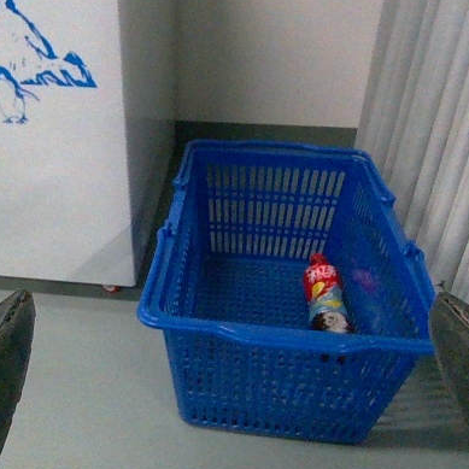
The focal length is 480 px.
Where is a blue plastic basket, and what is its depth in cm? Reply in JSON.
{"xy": [258, 206], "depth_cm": 90.1}
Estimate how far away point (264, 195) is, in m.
0.889
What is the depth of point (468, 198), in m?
0.691
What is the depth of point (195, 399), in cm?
63.5
